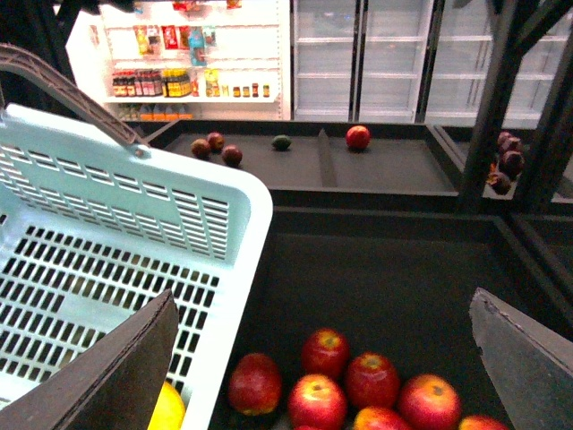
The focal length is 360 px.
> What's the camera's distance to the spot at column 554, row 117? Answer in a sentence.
The spot at column 554, row 117 lies at roughly 77.2 cm from the camera.
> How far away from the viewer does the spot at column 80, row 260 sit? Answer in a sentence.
From the viewpoint of this photo, the spot at column 80, row 260 is 46.8 cm away.
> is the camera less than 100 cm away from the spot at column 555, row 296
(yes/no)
Yes.
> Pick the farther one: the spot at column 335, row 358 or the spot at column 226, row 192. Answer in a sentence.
Of the spot at column 335, row 358 and the spot at column 226, row 192, the one sitting further away is the spot at column 335, row 358.
